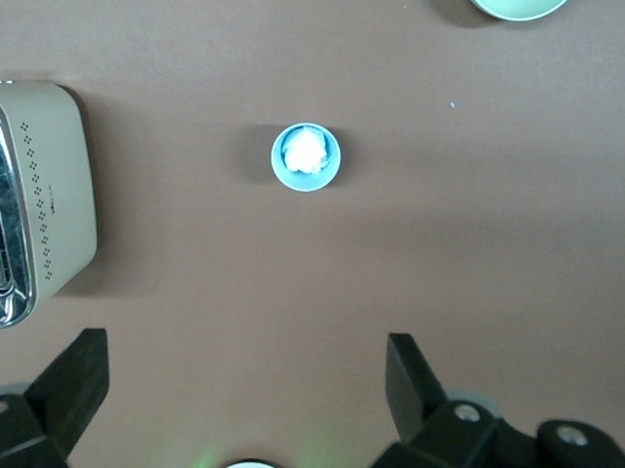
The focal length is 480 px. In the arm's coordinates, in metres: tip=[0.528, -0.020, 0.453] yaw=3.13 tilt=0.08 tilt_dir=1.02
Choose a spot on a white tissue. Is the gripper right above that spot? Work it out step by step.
White tissue: at (305, 155)
Going straight down, the gripper lands at: (283, 177)
Gap right in the image ≈ 0.026 m
Gap up in the image ≈ 0.024 m
Image right, in the arm's axes = (cos(yaw), sin(yaw)) = (cos(3.13), sin(3.13)) = (-1.000, 0.012)
Image up, in the arm's axes = (-sin(yaw), cos(yaw)) = (-0.012, -1.000)
Move = gap right × image right + gap up × image up = 0.026 × (-1.000, 0.012) + 0.024 × (-0.012, -1.000) = (-0.026, -0.024) m
Target = tip + move = (0.528, -0.020) + (-0.026, -0.024) = (0.502, -0.044) m
Distance to move = √((-0.026)² + (-0.024)²) = 0.035 m
Lined up (within 0.02 m)? 0.035 ≥ 0.02, so no
